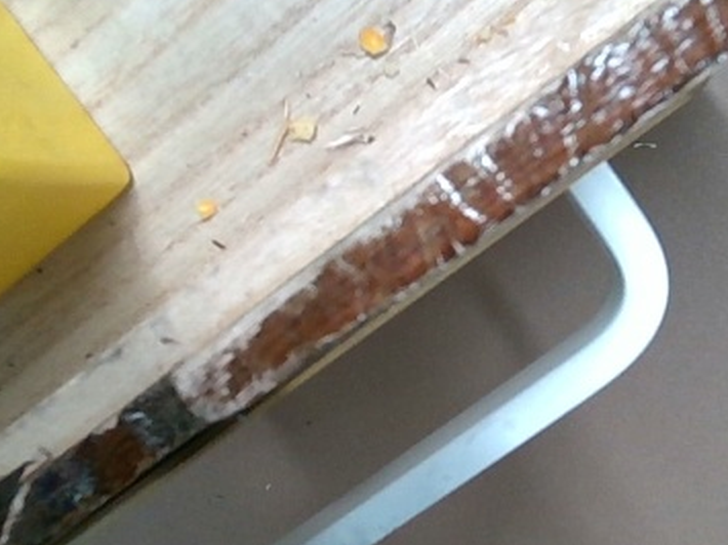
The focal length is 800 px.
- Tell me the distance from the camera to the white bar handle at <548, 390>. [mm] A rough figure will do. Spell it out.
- one hundred twenty-nine millimetres
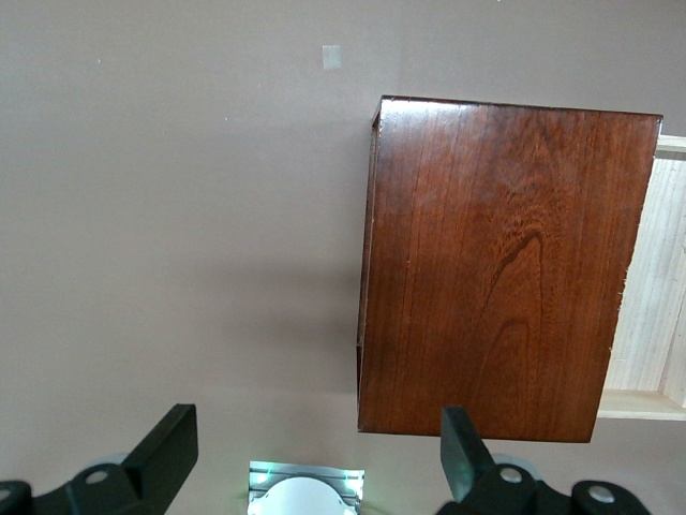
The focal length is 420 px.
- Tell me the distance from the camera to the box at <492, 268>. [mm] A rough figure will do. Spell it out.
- four hundred five millimetres
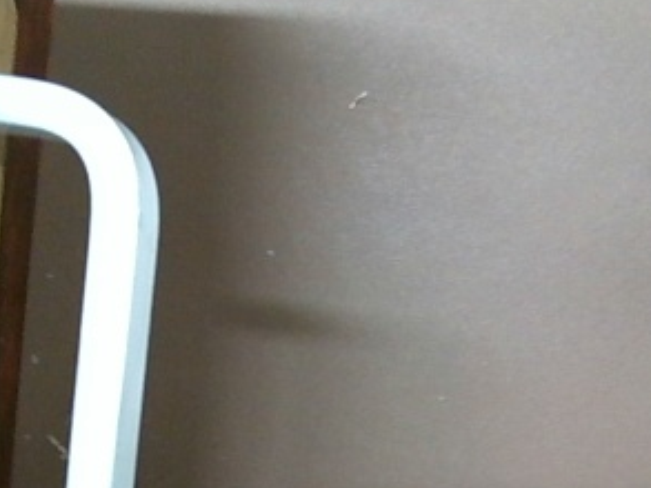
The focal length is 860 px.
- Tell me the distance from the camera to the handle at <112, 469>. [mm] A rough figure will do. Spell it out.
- one hundred thirty millimetres
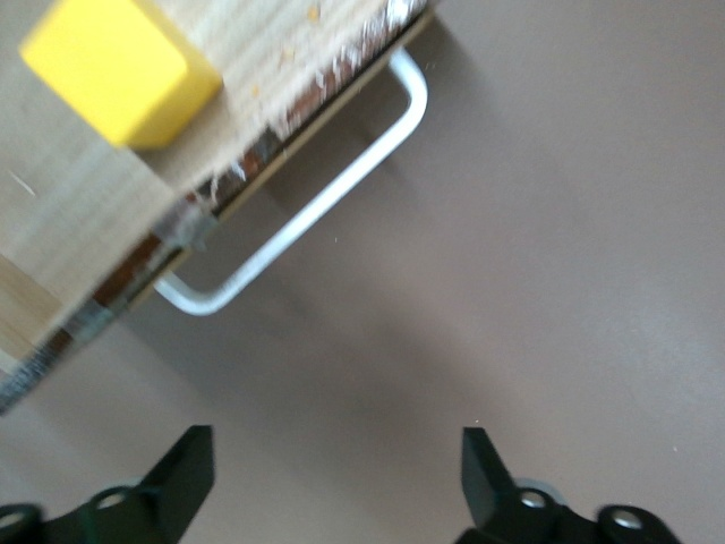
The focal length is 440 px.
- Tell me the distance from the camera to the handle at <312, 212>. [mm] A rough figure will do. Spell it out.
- two hundred thirty-four millimetres
